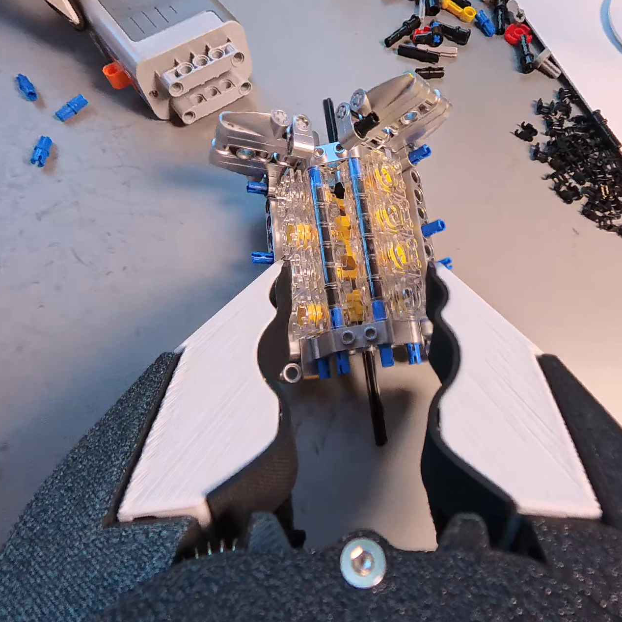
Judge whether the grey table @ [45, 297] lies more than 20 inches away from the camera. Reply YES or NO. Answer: NO
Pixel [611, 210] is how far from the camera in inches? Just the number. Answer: 7.0
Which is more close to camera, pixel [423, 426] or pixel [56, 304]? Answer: pixel [423, 426]
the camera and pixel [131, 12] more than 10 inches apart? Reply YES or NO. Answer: NO
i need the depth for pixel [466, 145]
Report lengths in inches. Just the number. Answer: 7.8
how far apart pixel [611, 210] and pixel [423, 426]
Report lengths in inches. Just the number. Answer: 5.6
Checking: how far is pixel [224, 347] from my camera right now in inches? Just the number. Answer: 3.9
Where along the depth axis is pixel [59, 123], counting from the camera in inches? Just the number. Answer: 8.4
